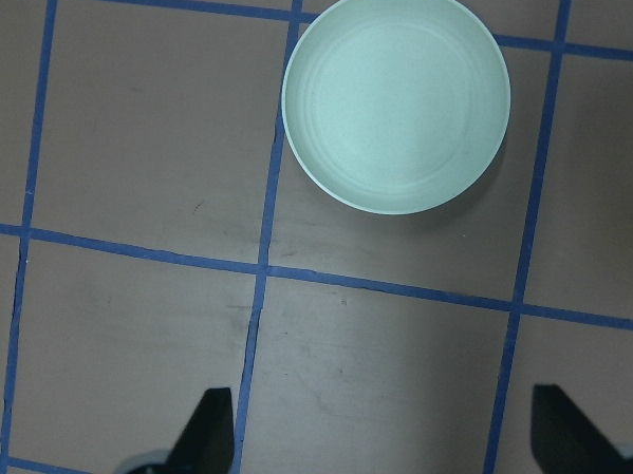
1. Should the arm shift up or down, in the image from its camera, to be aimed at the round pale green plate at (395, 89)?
For pointing at the round pale green plate, the required shift in the wrist image is up.
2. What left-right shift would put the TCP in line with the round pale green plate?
Compared with the fingertips, the round pale green plate sits off to the side by 38 mm right.
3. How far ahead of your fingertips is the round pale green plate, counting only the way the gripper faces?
Projected onto the approach axis, the distance from the fingertips to the round pale green plate comes to 308 mm.
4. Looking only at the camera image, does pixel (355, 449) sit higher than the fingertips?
No.
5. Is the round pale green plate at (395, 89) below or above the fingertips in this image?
In the image, the round pale green plate at (395, 89) is above the fingertips.
